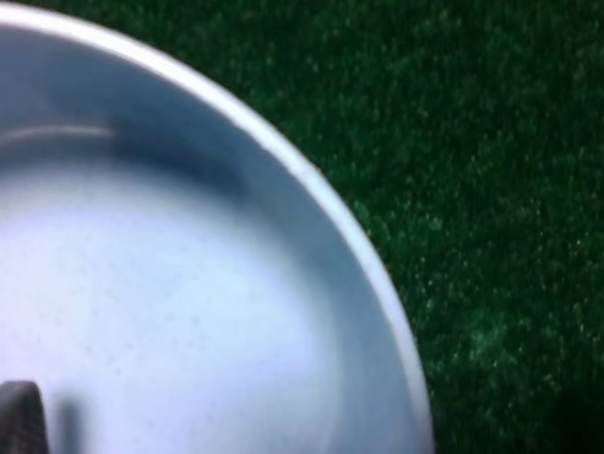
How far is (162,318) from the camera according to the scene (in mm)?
144

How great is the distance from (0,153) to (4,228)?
1.5cm

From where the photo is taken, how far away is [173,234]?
14.2cm

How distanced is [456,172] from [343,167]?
0.87 inches

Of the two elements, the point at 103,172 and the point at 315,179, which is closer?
the point at 315,179

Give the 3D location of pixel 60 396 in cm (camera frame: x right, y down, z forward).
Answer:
(-4.6, 3.3, 14.5)

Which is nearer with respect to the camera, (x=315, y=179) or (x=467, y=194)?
(x=315, y=179)

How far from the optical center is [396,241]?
0.148 meters

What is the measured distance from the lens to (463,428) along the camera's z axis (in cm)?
15.2

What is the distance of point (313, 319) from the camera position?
5.56 inches

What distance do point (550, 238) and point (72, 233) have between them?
93mm

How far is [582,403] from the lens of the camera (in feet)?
0.497

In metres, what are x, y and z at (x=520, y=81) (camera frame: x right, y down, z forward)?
(0.042, -0.028, 0.144)

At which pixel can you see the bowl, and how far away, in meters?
(136,271), 0.143 meters

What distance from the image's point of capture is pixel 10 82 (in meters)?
0.115

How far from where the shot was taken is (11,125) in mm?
130

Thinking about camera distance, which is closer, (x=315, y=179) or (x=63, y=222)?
(x=315, y=179)

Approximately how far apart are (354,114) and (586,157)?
4.6 cm
